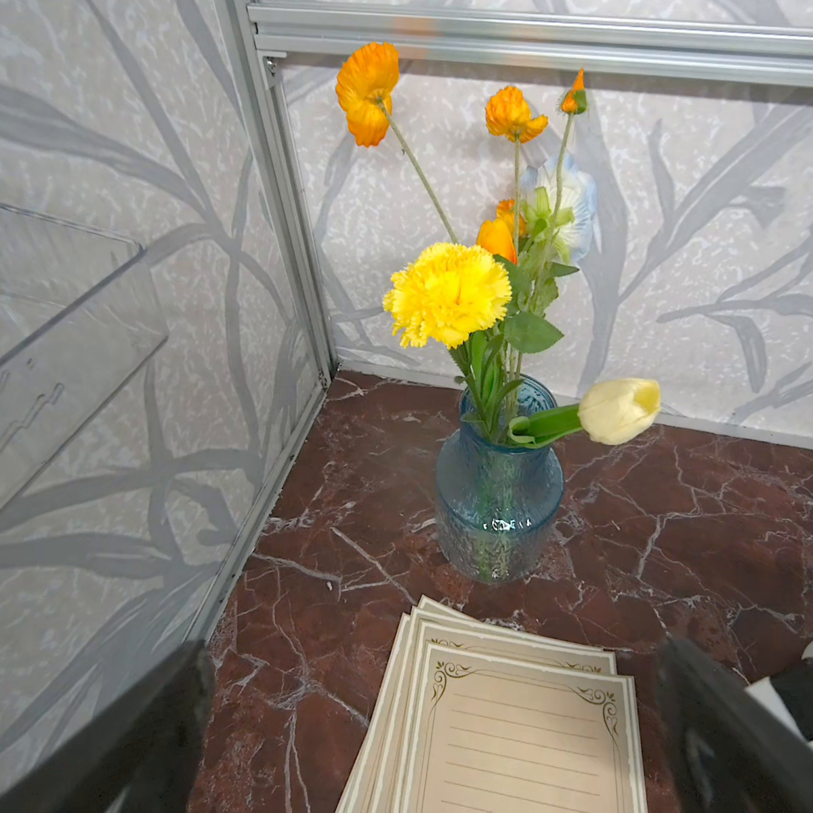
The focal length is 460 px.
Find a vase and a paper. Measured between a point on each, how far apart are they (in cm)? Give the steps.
Vase: pixel (500, 486), depth ≈ 38.5 cm
Paper: pixel (523, 735), depth ≈ 39.2 cm
Offset in the image plane ≈ 20.3 cm
Depth offset = 39.2 − 38.5 = 0.7 cm
Total distance = √(offset in the image plane² + depth offset²) = √(20.3² + 0.7²) = 20.3 cm
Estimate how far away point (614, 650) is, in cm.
43.8
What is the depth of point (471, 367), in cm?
31.4
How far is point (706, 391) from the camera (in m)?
0.612
